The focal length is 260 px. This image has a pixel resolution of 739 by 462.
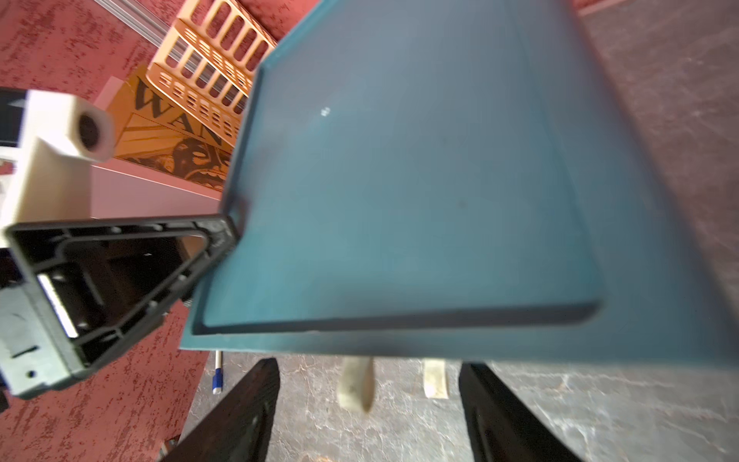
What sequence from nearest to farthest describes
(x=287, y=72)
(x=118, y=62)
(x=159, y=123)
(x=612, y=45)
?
(x=287, y=72)
(x=612, y=45)
(x=159, y=123)
(x=118, y=62)

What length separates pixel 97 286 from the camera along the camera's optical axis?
0.387 ft

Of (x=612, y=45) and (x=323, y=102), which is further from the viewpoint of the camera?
(x=612, y=45)

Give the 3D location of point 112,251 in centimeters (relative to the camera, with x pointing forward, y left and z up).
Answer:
(13.0, 12.7, -1.2)

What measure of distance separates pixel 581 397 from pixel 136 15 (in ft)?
2.651

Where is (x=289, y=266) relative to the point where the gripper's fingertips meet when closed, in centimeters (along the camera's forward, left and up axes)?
(1.9, 3.4, 3.4)

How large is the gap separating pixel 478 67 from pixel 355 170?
0.178 feet

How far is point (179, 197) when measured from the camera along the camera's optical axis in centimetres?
34.7

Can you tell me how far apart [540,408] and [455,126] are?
0.240m

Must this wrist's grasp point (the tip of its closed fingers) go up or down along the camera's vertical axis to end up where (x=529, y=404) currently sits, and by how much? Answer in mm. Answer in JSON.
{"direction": "down", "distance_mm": 87}

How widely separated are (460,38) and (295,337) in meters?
0.116

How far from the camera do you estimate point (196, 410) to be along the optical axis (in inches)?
20.04

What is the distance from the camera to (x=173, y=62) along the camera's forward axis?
45.5 cm

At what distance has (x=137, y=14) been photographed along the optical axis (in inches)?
18.69

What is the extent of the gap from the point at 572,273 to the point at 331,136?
0.108m

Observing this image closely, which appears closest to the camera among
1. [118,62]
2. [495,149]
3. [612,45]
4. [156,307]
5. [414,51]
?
[495,149]

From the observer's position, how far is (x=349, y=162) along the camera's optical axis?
11.3 centimetres

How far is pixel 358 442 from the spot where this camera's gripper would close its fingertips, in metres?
0.264

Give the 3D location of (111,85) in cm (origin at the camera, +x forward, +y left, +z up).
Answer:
(39.9, 39.1, 20.1)

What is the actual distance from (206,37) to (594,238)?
57.7 centimetres

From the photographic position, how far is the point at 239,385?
0.254 ft

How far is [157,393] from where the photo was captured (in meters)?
0.537

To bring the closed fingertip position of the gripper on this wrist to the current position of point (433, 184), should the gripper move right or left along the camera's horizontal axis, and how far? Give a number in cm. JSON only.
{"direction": "right", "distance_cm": 2.0}

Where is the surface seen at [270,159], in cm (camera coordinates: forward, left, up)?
(15.9, 5.8, 3.8)

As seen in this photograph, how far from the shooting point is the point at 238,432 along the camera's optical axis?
6.9 centimetres

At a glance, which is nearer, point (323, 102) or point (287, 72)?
point (323, 102)
